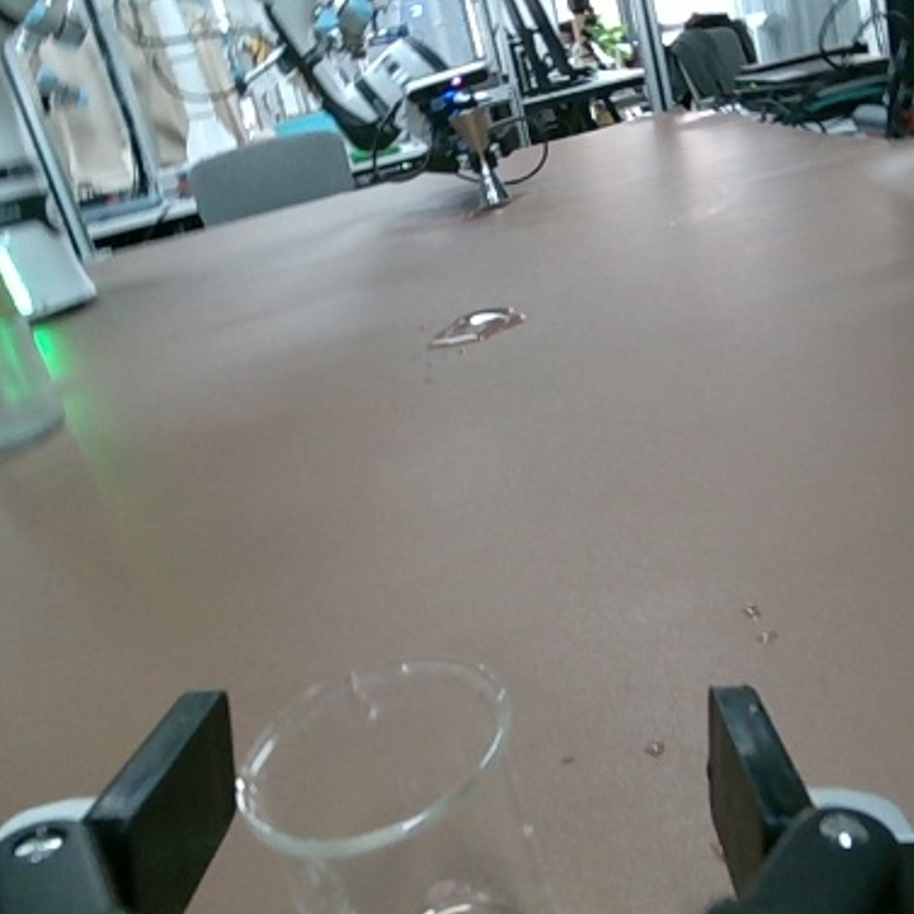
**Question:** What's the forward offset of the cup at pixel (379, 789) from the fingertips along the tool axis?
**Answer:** About 0.06 meters

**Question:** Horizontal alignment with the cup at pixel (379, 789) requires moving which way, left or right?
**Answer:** Left

